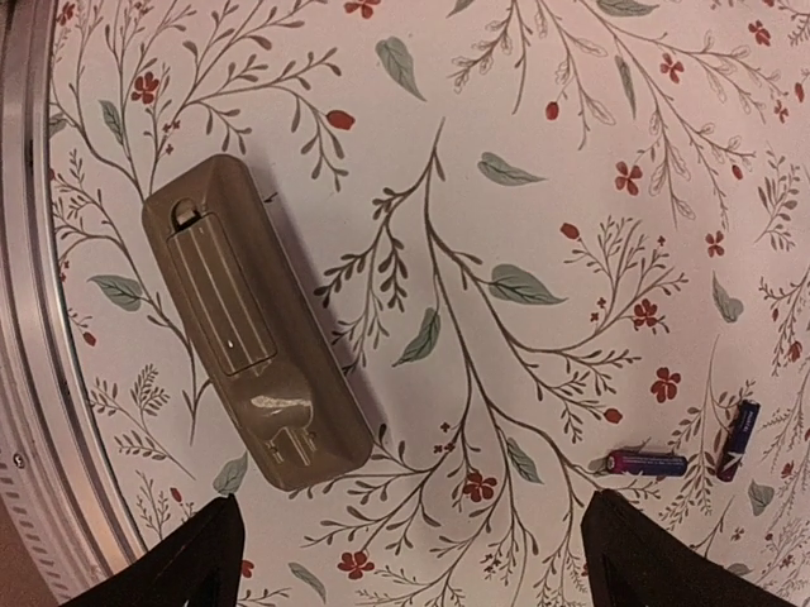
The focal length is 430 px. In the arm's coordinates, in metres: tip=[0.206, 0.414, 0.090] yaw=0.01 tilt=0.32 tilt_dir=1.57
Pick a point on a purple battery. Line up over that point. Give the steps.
Purple battery: pixel (623, 462)
Where the gripper would land: (409, 411)
Error right in the picture ≈ 0.094 m
Error up in the picture ≈ -0.027 m
Picture right, in the arm's axes = (cos(yaw), sin(yaw)) = (cos(0.01), sin(0.01)) = (1.000, 0.010)
Picture up, in the arm's axes = (-sin(yaw), cos(yaw)) = (-0.010, 1.000)
Move = error right * picture right + error up * picture up = 0.094 * (1.000, 0.010) + (-0.027) * (-0.010, 1.000) = (0.094, -0.026) m
Goal = tip + move = (0.206, 0.414) + (0.094, -0.026) = (0.300, 0.388) m
Distance to move = sqrt(0.094^2 + (-0.026)^2) = 0.098 m
Lined up to begin with (within 0.02 m)? 0.098 >= 0.02, so no
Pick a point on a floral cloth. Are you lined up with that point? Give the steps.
Floral cloth: pixel (538, 205)
Where the gripper would land: (409, 411)
Error right in the picture ≈ 0.052 m
Error up in the picture ≈ 0.082 m
Picture right, in the arm's axes = (cos(yaw), sin(yaw)) = (cos(0.01), sin(0.01)) = (1.000, 0.010)
Picture up, in the arm's axes = (-sin(yaw), cos(yaw)) = (-0.010, 1.000)
Move = error right * picture right + error up * picture up = 0.052 * (1.000, 0.010) + 0.082 * (-0.010, 1.000) = (0.051, 0.083) m
Goal = tip + move = (0.206, 0.414) + (0.051, 0.083) = (0.257, 0.497) m
Distance to move = sqrt(0.051^2 + 0.083^2) = 0.097 m
Lined up (within 0.02 m)? 0.097 >= 0.02, so no
